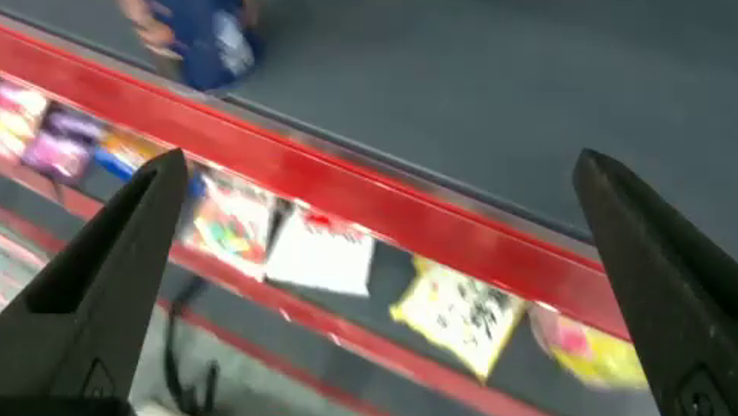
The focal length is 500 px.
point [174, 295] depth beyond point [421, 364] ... 17.3 in
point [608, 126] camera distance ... 10.6 in
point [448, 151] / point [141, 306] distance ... 7.5 in
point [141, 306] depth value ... 3.8 in
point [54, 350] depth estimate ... 2.7 in
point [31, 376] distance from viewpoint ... 2.6 in
